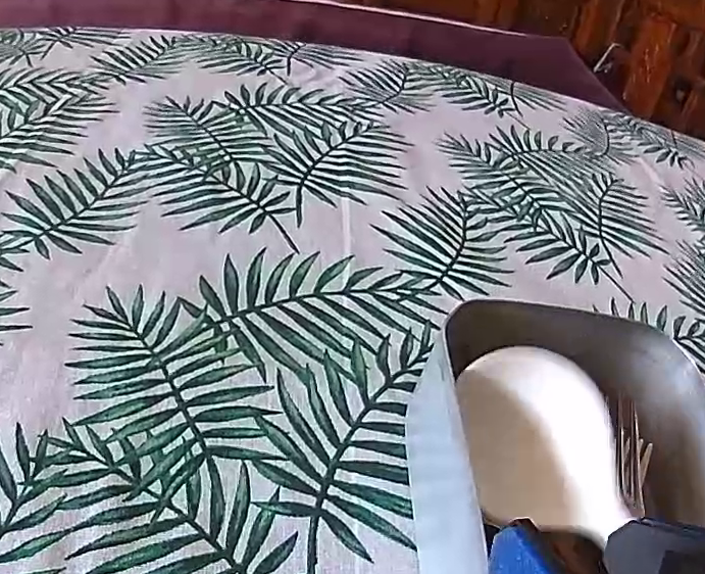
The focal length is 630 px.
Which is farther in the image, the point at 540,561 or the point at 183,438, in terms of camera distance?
the point at 183,438

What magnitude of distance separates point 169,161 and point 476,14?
97.5 centimetres

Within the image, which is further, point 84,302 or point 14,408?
point 84,302

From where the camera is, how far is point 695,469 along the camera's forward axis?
0.224m

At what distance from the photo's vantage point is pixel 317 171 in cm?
38.2

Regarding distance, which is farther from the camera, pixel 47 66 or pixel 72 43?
pixel 72 43

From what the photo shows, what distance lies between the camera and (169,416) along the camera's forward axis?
228mm

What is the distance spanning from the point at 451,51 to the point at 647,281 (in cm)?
69.5

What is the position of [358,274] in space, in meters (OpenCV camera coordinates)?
(0.003, -0.006, 0.316)

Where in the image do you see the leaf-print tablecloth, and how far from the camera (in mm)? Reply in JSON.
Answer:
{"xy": [140, 273], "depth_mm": 283}

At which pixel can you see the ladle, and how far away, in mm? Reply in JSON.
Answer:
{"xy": [533, 441], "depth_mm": 195}

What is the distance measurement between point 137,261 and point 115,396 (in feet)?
0.270

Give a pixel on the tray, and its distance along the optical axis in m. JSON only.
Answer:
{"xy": [436, 528], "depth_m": 0.191}

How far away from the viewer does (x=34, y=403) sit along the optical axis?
8.49 inches

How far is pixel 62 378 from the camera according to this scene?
0.747 feet

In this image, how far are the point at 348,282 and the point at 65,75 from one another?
0.976 ft

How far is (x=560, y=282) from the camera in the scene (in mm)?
352

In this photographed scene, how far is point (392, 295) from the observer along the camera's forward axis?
1.013 feet

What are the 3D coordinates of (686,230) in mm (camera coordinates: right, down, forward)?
(270, -51, 453)

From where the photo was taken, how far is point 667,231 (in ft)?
1.453
